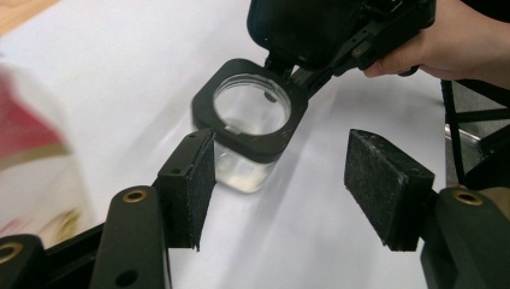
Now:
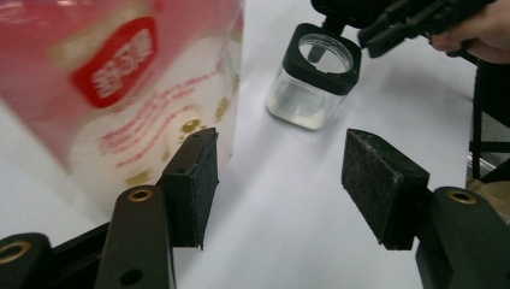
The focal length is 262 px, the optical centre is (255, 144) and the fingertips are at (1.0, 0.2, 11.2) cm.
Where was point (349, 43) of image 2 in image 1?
[291, 89]
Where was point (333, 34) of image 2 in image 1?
[276, 75]
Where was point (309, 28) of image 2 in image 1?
[245, 65]
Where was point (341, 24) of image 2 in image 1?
[288, 63]
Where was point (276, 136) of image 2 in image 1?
[215, 195]
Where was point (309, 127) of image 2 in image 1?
[246, 189]
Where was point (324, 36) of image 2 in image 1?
[262, 78]
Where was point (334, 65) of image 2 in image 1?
[273, 114]
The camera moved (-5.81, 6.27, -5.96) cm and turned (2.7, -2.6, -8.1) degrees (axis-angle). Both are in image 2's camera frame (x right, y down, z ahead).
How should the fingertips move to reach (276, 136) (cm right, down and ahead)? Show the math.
In image 1: (215, 195)
Lens distortion: small
With the camera's turn undone = (215, 195) rotated by (-2.7, 2.6, 8.1) degrees = (219, 202)
Parallax in y = 202 - 136 = 66 px
Pixels from centre = 202 - 144 = 58 px
Depth = (focal length × move down - pixels from centre × move ahead) / parallax = (262 × 6.27 - 58 × (-5.96)) / 66 = (1642.74 - (-345.68)) / 66 = 1988.42 / 66 = 30.1 cm
Right of the camera = (x - centre x) × depth / focal length = (276 - 255) × 30.1 / 262 = 2.4 cm
Down from the camera = (y - centre y) × depth / focal length = (136 - 144) × 30.1 / 262 = -0.9 cm
Offset = (right, down, depth) - fingertips = (2.4, -0.9, 30.1) - (1.0, 0.2, 11.2) = (1.4, -1.1, 18.9) cm
Is that point where the fingertips would close? no
